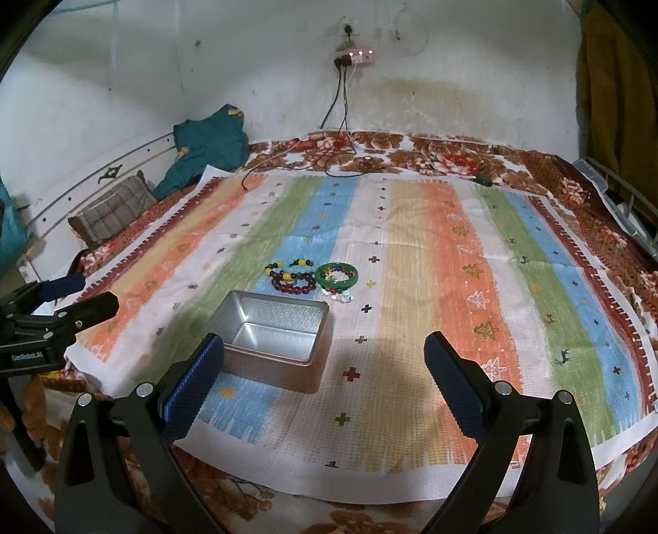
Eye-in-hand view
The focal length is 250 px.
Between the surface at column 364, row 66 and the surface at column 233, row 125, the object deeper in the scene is the surface at column 233, row 125.
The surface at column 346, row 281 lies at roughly 0.418 m from the camera.
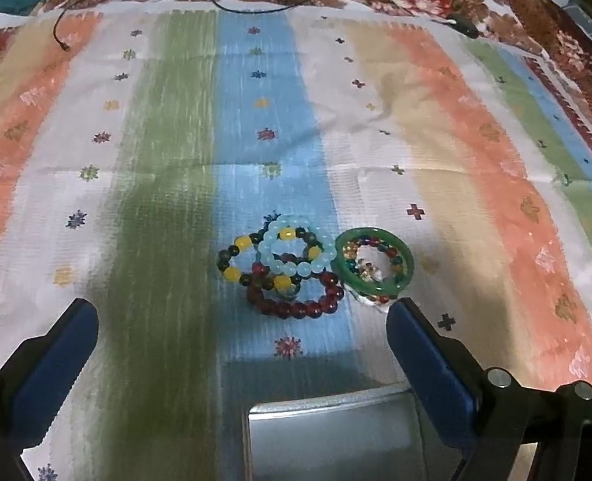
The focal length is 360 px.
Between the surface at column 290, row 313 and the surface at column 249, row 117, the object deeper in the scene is the surface at column 249, row 117.
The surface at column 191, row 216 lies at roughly 0.311 m from the camera.
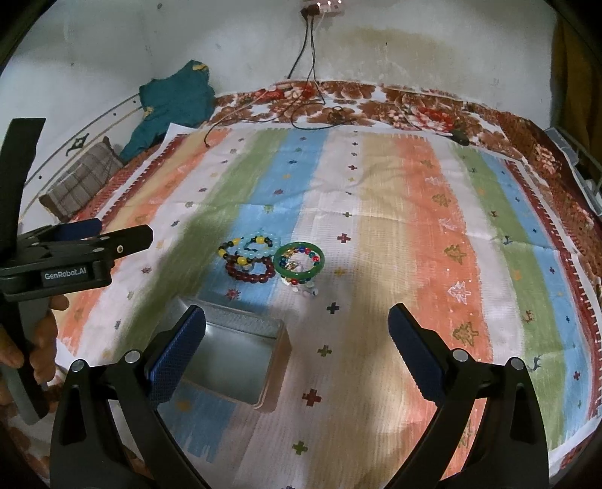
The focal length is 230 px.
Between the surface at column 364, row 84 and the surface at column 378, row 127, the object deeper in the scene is the surface at column 364, row 84.
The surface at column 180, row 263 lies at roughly 0.351 m from the camera.
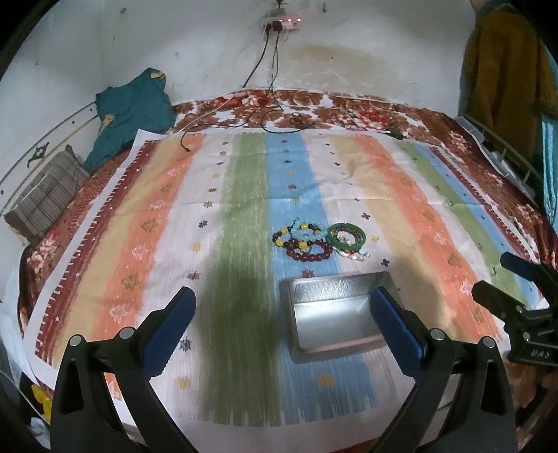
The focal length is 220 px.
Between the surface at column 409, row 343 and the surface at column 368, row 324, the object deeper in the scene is the surface at column 368, row 324.
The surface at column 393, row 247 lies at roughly 0.375 m from the camera.
